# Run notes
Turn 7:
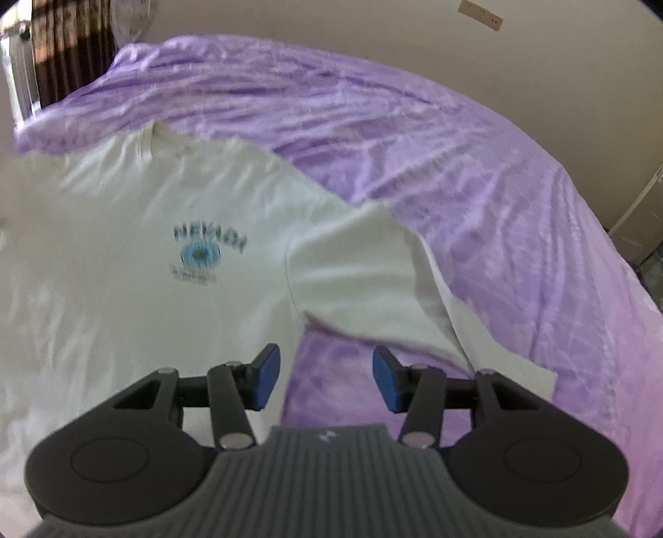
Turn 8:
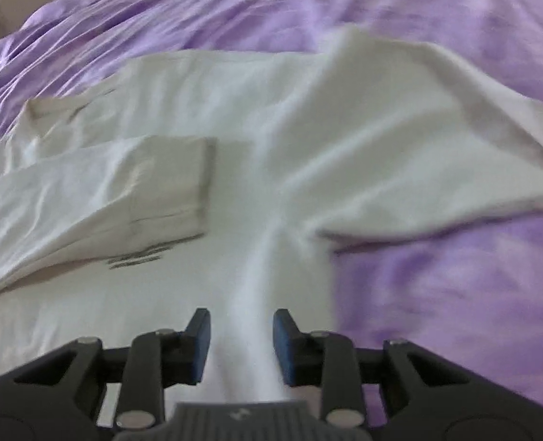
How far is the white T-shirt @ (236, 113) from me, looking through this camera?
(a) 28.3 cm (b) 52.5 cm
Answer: a
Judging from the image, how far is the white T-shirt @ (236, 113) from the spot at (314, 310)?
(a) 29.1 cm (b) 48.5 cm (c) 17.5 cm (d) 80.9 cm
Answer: c
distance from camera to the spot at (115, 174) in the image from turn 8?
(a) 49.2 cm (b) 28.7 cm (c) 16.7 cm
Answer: b
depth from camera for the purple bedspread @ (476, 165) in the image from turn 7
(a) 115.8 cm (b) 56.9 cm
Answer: b
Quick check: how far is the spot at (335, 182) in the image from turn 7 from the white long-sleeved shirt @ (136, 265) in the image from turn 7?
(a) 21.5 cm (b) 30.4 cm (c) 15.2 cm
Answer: b
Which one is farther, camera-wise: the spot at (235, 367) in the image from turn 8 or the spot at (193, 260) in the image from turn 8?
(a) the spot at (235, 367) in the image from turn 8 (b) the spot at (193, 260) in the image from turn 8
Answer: b
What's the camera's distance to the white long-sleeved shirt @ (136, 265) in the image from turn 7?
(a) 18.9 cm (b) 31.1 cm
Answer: b
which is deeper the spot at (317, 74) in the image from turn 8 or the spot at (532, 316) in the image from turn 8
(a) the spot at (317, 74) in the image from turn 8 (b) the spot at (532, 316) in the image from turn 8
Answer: a
